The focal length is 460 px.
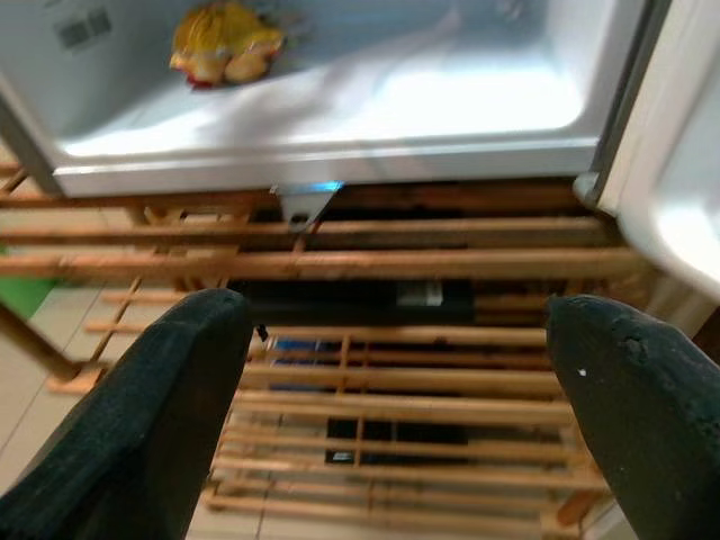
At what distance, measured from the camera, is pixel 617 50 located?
9.10 inches

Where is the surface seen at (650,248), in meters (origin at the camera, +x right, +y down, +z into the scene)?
(0.110, -0.006, 0.170)

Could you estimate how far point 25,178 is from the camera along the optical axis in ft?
1.208

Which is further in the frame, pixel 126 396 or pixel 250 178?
pixel 250 178

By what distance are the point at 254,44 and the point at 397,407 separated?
32.6cm

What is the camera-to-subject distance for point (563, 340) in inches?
3.69

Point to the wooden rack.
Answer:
(394,350)

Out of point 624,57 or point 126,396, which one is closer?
point 126,396

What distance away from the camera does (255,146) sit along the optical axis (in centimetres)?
30.4

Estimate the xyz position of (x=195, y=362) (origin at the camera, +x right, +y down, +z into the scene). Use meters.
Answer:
(-0.026, 0.015, 0.071)

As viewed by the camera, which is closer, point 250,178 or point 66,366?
point 250,178

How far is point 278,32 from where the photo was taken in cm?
35.4

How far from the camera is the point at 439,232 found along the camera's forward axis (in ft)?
0.933

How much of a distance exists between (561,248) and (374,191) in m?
0.129

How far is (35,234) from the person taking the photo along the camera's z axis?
32.6 cm

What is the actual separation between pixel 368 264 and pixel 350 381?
192 millimetres

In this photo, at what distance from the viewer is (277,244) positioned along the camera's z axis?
308 mm

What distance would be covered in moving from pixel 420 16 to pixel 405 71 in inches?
4.26
